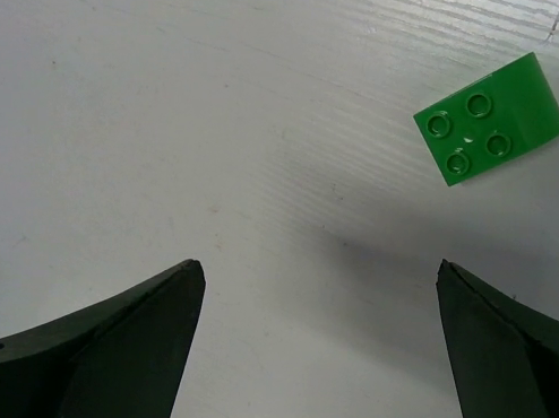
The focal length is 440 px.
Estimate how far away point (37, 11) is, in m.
0.25
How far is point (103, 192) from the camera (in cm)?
27.3
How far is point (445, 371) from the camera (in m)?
0.22
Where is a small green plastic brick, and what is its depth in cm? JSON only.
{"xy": [502, 116], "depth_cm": 16.0}
